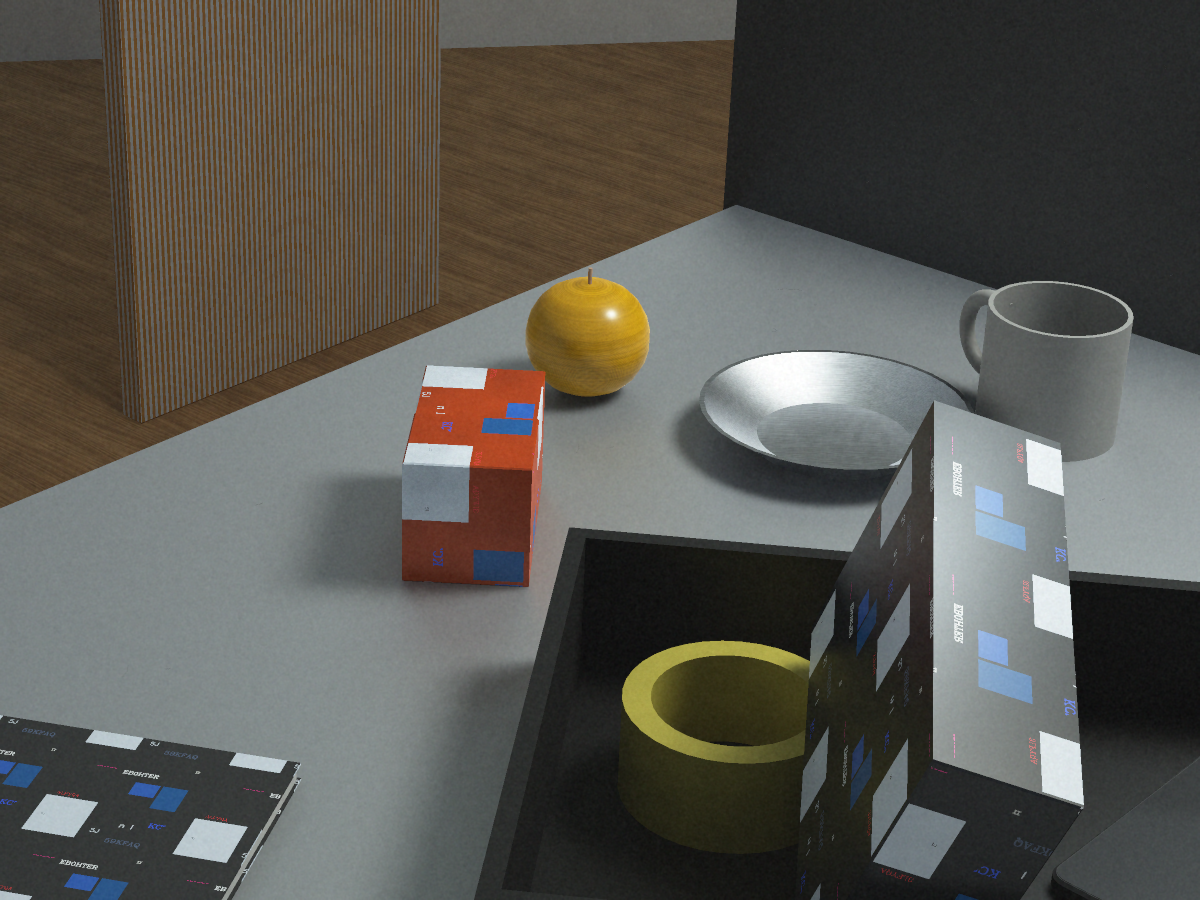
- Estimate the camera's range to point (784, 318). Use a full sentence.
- In this image, the depth of point (784, 318) is roughly 1.60m.
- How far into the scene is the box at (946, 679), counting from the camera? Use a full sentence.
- The range from the camera to the box at (946, 679) is 0.88m.
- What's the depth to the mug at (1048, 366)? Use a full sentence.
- The mug at (1048, 366) appears at a camera distance of 1.39m.
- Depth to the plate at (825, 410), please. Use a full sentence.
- The camera sees the plate at (825, 410) at a depth of 1.46m.
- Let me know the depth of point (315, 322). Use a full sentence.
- Relative to the camera, point (315, 322) sits at a depth of 3.29m.
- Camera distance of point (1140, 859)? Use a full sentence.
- The distance from the camera to point (1140, 859) is 1.05m.
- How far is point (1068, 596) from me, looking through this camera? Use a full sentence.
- The camera sees point (1068, 596) at a depth of 0.94m.
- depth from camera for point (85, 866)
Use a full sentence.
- The distance between the camera and point (85, 866) comes out to 1.02m.
